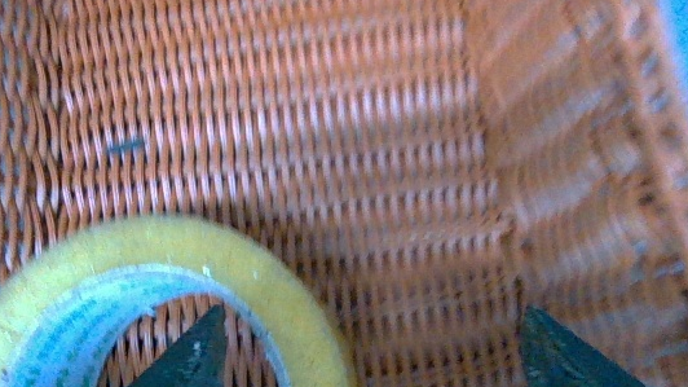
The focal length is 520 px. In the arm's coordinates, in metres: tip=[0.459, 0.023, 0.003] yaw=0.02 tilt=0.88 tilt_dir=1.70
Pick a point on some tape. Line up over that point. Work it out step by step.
Tape: at (295, 352)
Going straight down, the gripper lands at: (373, 349)
Gap right in the image ~ -0.017 m
Gap up in the image ~ -0.005 m
Image right, in the arm's axes = (cos(yaw), sin(yaw)) = (cos(0.02), sin(0.02)) = (1.000, 0.020)
Image up, in the arm's axes = (-sin(yaw), cos(yaw)) = (-0.020, 1.000)
Move = gap right * image right + gap up * image up = -0.017 * (1.000, 0.020) + (-0.005) * (-0.020, 1.000) = (-0.017, -0.005) m
Goal = tip + move = (0.459, 0.023) + (-0.017, -0.005) = (0.442, 0.018) m
Distance to move = sqrt((-0.017)**2 + (-0.005)**2) = 0.018 m
Already lined up (within 0.02 m)? 0.018 < 0.02, so yes
